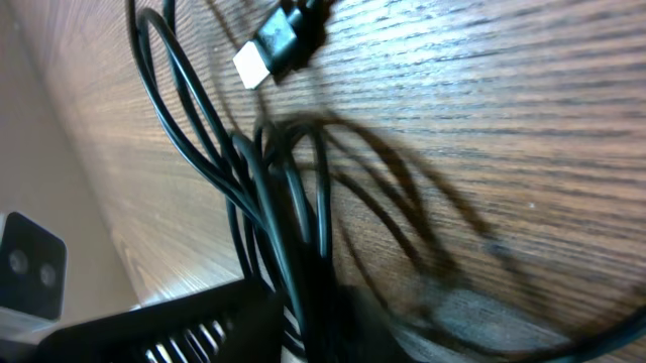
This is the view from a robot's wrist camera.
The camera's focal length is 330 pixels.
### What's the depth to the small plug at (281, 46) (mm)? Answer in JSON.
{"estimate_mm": 98}

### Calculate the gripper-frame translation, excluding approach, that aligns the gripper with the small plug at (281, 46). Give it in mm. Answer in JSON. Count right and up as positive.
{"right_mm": -12, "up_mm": 67}

